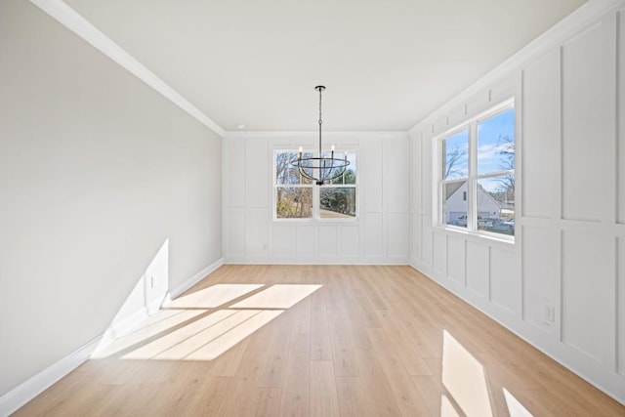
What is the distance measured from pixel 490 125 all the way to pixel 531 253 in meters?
1.55

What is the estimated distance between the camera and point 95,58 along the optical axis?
248 centimetres

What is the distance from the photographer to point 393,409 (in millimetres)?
1796

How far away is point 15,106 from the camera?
1.80 metres

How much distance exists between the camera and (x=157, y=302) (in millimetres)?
3465

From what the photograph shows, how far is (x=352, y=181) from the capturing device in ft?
19.8

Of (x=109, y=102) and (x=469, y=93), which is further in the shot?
(x=469, y=93)

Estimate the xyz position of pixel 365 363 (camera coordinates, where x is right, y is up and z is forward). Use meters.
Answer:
(0.40, -1.17, 2.31)

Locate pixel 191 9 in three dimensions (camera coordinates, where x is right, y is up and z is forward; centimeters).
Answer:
(-85, 140, 216)

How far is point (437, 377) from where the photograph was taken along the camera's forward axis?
2.13 m

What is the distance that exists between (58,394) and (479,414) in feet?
8.44

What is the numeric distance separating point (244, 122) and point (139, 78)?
2240 millimetres

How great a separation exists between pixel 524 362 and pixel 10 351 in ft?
11.2

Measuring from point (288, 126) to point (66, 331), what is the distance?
14.0 feet

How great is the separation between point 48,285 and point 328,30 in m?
2.70

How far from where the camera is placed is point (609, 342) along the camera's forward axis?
1.95 meters

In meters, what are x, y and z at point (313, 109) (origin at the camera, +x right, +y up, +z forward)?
(0.02, 1.44, 4.48)

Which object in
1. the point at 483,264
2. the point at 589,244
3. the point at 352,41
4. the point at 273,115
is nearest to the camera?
the point at 589,244

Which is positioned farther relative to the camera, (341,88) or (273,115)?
(273,115)

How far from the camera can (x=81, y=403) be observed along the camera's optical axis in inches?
73.2

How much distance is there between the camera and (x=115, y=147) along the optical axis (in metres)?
2.72

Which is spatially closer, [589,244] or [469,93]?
[589,244]

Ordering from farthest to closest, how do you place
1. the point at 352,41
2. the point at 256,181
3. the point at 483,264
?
the point at 256,181 → the point at 483,264 → the point at 352,41
